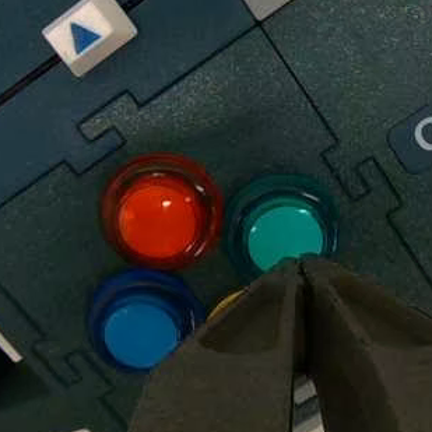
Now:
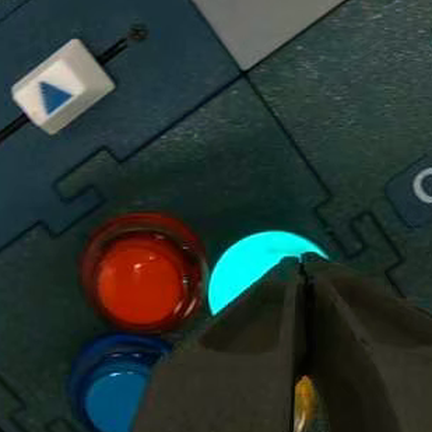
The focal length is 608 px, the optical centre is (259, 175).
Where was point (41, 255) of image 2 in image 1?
[64, 193]
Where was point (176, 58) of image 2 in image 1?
[196, 7]
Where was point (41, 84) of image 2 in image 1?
[71, 25]
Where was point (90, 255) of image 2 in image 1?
[110, 194]
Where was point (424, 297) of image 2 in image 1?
[422, 240]
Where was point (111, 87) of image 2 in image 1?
[134, 33]
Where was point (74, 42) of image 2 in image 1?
out of view
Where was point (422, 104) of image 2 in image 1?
[424, 56]
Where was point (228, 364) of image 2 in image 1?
on the gripper
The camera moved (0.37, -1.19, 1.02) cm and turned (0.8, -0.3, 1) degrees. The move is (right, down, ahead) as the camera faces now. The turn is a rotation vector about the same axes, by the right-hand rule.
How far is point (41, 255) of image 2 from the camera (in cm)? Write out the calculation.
Same point in image 1: (64, 193)
Lens distortion: small
Without the rotation = (64, 193) rotated by (-0.8, 0.3, -1) degrees = (68, 205)
Parallax in y = 205 - 255 = -50 px
Pixels from centre = 205 - 175 = 30 px
Depth = (focal length × move down - pixels from centre × move ahead) / parallax = (608 × (-1.19) - 30 × 1.02) / (-50) = (-723.52 - 30.6) / (-50) = -754.12 / (-50) = 15.1 cm
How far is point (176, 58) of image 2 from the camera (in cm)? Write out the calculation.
Same point in image 1: (196, 7)
Lens distortion: small
Without the rotation = (196, 7) rotated by (-0.8, 0.3, -1) degrees = (197, 17)
Parallax in y = 17 - 58 = -41 px
Pixels from centre = 17 - 175 = -158 px
Depth = (focal length × move down - pixels from centre × move ahead) / parallax = (608 × (-1.19) - (-158) × 1.02) / (-41) = (-723.52 - (-161.16)) / (-41) = -562.36 / (-41) = 13.7 cm
